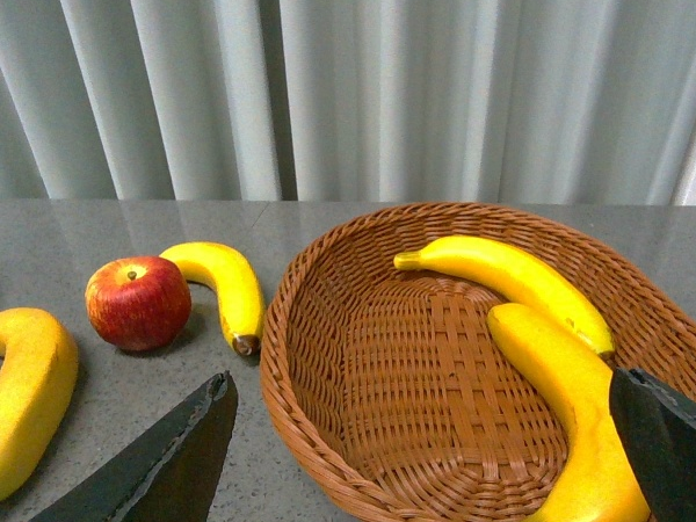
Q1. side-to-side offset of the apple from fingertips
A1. Taken left-right from the claw, the apple is located 0.176 metres to the left.

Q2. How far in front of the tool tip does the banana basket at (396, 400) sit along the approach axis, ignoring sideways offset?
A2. Projected onto the approach axis, the distance from the fingertips to the banana basket comes to 0.140 metres.

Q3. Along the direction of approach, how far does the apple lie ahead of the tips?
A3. Looking down the gripper's axis, the fingertips are behind the apple by 0.201 metres.

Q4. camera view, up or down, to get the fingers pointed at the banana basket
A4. To point straight at the banana basket, the robot's hand shifts in its camera picture down.

